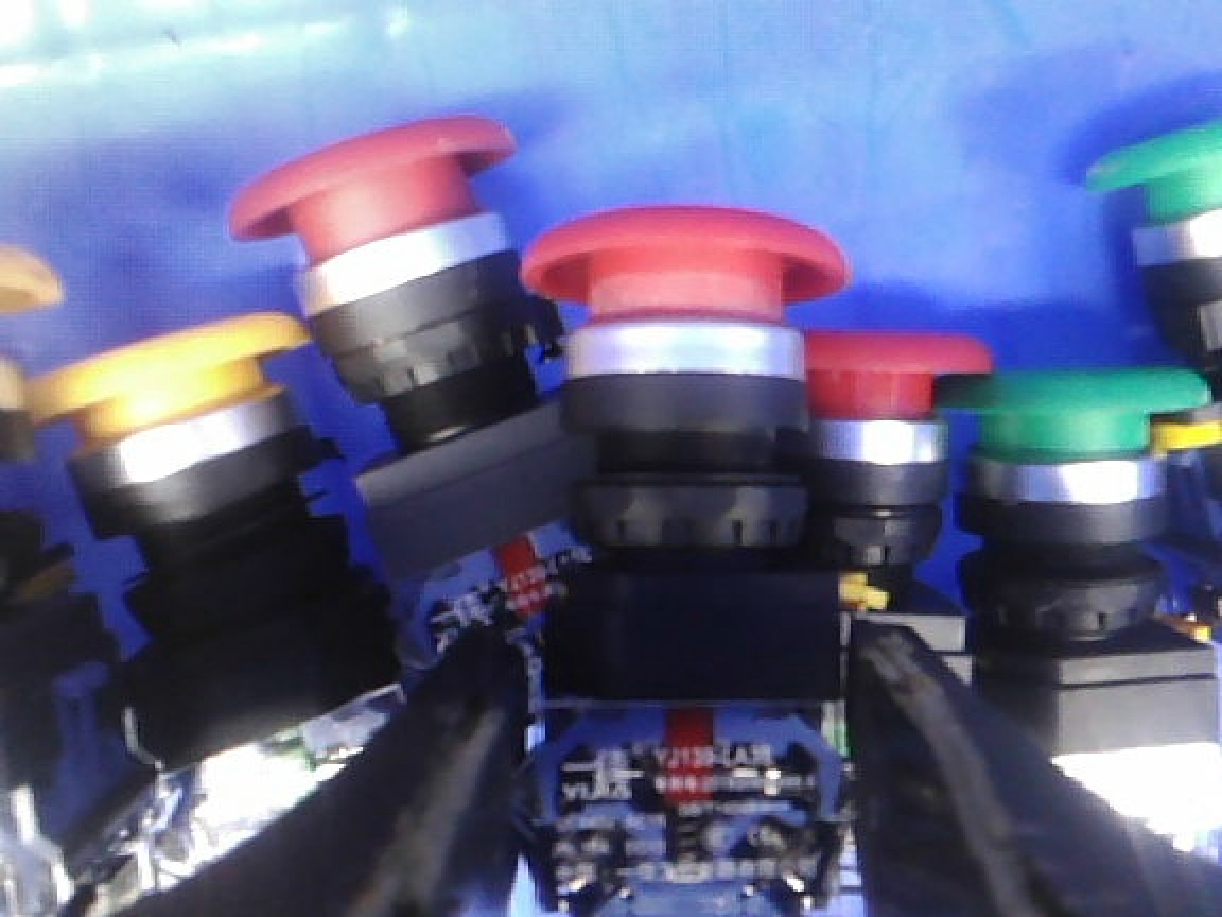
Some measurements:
(1) Would the red button at (389, 181) have to move rightward in the image to sit directly above or below the yellow button at (185, 372)?
Solution: No
(2) Filling the blank in 'the yellow button at (185, 372) is to the ___ of the red button at (389, 181)', which word makes it true, left or right?
Solution: Left
(3) For a loop over y counting down from height-1 in top-left-origin pixel coordinates, which is reached first, the red button at (389, 181) or the yellow button at (185, 372)?
Solution: The yellow button
